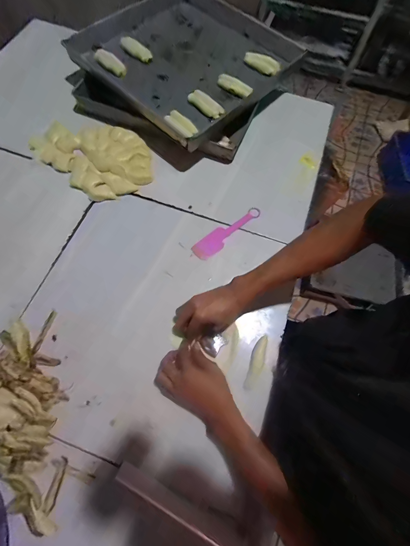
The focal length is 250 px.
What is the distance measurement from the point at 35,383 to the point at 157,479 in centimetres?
26.0

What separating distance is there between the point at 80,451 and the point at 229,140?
29.05 inches

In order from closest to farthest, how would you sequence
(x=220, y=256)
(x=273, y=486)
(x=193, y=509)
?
1. (x=273, y=486)
2. (x=193, y=509)
3. (x=220, y=256)

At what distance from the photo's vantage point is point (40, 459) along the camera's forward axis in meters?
0.41

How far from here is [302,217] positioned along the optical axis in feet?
2.40

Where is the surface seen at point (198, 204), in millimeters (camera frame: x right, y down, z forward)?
(-22, -230, 854)

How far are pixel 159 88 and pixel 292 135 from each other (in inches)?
18.50

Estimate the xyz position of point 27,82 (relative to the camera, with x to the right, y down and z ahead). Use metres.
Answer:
(-0.513, -0.549, 0.731)

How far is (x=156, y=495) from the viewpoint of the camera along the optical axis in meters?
0.39

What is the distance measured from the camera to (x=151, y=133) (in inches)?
24.64

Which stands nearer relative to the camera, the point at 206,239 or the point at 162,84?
the point at 206,239

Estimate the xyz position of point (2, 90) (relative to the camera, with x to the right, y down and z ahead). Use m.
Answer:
(-0.575, -0.519, 0.721)

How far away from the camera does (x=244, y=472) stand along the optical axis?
1.208 feet

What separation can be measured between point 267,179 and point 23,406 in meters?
0.73

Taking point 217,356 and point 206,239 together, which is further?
point 206,239

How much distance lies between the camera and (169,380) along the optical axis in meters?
0.42

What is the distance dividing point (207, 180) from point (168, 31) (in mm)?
515

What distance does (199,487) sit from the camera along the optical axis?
1.323 feet

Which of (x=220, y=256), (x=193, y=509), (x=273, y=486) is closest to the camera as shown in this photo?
(x=273, y=486)

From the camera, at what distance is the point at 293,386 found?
452 millimetres

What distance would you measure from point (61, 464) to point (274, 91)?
3.332ft

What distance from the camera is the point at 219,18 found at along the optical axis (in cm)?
76.1

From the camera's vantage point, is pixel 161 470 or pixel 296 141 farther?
pixel 296 141
